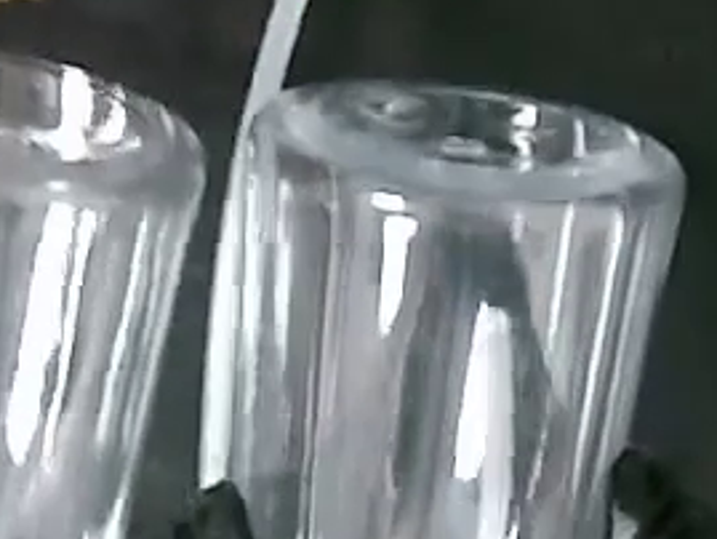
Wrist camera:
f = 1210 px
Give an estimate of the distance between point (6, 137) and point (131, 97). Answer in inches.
0.6 in
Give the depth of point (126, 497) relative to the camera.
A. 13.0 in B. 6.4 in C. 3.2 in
B.
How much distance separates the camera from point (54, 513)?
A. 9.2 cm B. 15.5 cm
B.
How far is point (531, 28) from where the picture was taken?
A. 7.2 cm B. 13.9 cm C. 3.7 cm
B.
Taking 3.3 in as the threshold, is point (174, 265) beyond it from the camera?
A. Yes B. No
A.
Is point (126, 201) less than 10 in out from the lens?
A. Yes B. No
A.
